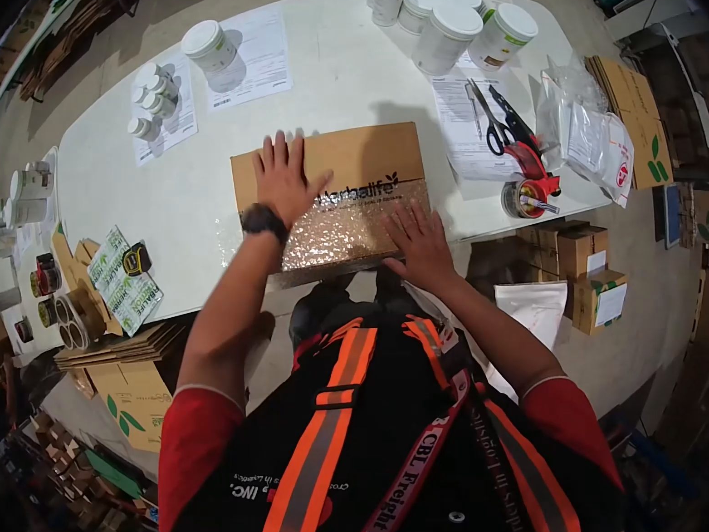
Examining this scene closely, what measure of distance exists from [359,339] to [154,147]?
67.3 cm

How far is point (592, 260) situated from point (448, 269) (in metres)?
0.961

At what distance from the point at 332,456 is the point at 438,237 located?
370mm

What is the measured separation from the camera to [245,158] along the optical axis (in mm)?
429

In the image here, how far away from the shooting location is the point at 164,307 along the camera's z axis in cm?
60.1

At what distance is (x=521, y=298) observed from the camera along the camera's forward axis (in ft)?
2.858

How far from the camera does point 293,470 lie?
0.550 feet

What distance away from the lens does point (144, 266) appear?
560 mm

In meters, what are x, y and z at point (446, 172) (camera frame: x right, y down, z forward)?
(0.201, -0.205, 0.564)

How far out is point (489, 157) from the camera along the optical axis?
1.826ft

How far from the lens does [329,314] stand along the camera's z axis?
0.610 m

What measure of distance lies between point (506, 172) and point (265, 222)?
0.543 meters

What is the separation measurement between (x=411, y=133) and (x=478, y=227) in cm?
27.4

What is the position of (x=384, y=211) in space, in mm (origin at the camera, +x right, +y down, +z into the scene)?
(49, -90, 452)

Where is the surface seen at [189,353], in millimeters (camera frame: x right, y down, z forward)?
(-201, 105, 283)

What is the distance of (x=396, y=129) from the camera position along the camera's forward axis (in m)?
0.436

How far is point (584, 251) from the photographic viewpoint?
0.876 m

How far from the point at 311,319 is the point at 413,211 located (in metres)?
0.333
